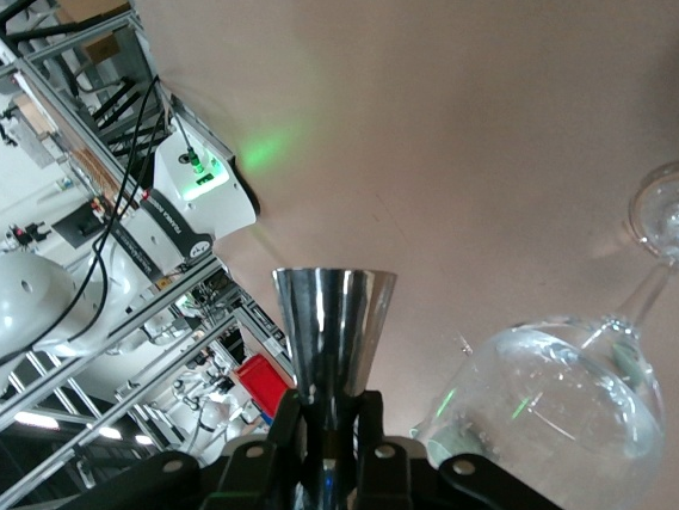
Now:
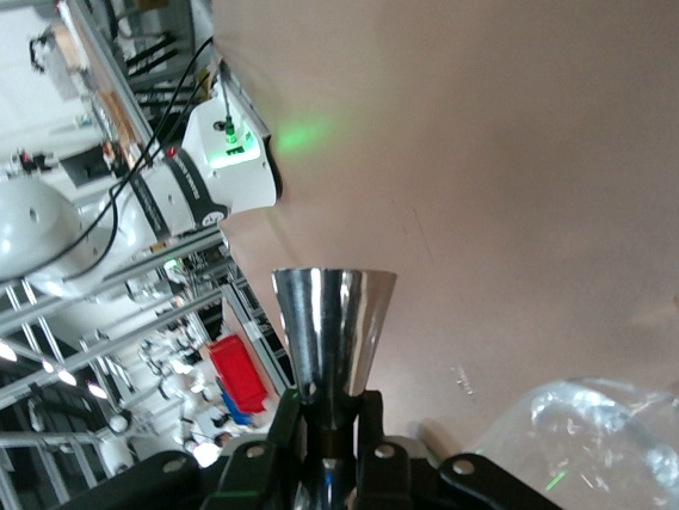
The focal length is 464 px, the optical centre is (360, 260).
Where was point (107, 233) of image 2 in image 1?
[100, 286]
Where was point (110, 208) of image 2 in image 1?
[97, 262]
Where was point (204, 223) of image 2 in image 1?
[192, 255]
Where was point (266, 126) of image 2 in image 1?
[228, 148]
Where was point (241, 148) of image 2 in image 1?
[210, 175]
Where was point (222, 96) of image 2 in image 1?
[180, 129]
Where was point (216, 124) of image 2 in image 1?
[181, 158]
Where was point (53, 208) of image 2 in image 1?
[43, 274]
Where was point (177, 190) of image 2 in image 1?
[158, 230]
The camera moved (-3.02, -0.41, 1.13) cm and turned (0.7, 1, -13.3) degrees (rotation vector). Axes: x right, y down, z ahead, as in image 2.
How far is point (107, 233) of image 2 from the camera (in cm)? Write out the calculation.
Same point in image 1: (100, 286)
Lens distortion: small
With the camera's turn undone = (100, 286) rotated by (-0.7, -1, 13.3) degrees = (90, 230)
Shift in x = 90 - 107 = -17 px
Pixels from centre = 90 - 360 = -270 px
Depth = (focal length * move right - pixels from centre * move ahead) / shift = (464 * (-3.02) - (-270) * 1.13) / (-17) = (-1401.28 - (-305.1)) / (-17) = -1096.18 / (-17) = 64.5 cm
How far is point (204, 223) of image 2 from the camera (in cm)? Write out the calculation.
Same point in image 1: (192, 255)
Lens distortion: small
With the camera's turn undone = (192, 255) rotated by (-0.7, -1, 13.3) degrees = (188, 221)
Shift in x = 188 - 204 = -16 px
Pixels from centre = 188 - 360 = -172 px
Depth = (focal length * move right - pixels from centre * move ahead) / shift = (464 * (-3.02) - (-172) * 1.13) / (-16) = (-1401.28 - (-194.36)) / (-16) = -1206.92 / (-16) = 75.4 cm
